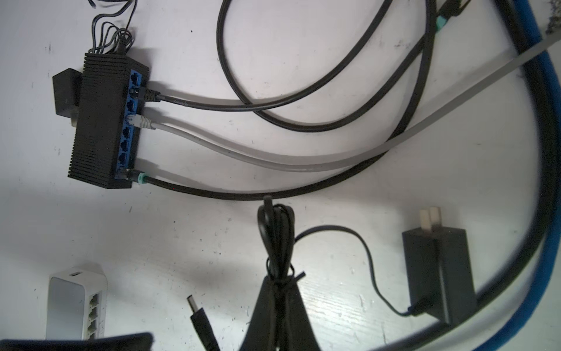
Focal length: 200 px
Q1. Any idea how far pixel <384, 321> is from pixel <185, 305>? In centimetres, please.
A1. Somewhere around 19.9 centimeters.

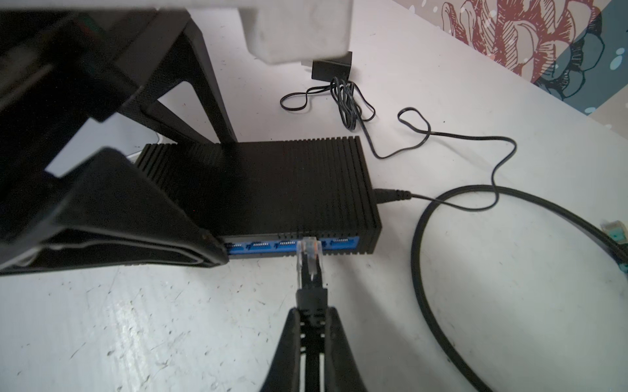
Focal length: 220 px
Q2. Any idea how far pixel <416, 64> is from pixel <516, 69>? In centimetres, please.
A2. Somewhere around 20.8 centimeters.

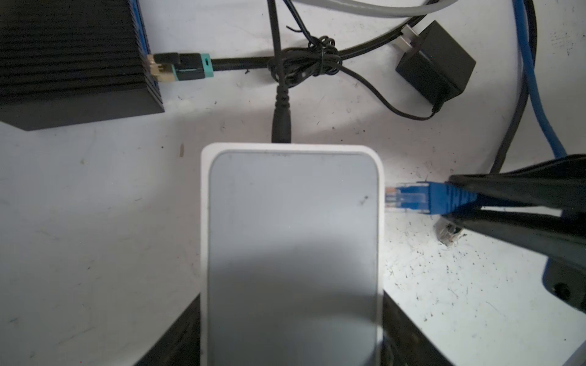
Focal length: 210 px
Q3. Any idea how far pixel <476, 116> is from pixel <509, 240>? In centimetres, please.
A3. Somewhere around 17.2 centimeters.

